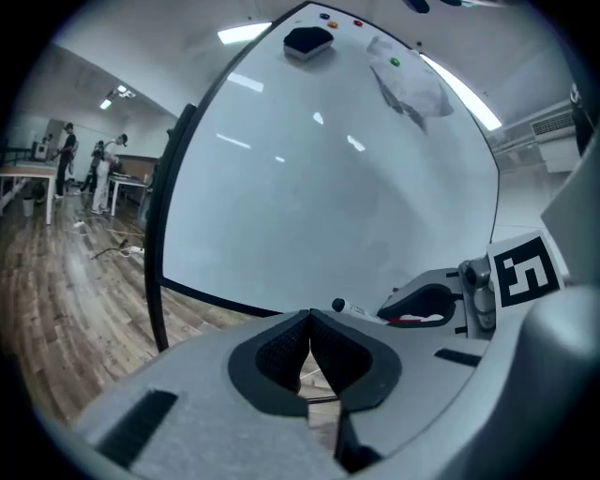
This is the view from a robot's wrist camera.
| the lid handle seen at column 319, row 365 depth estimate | not in this picture |
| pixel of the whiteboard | column 328, row 187 |
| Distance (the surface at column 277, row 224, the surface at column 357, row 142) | 17.6 centimetres |
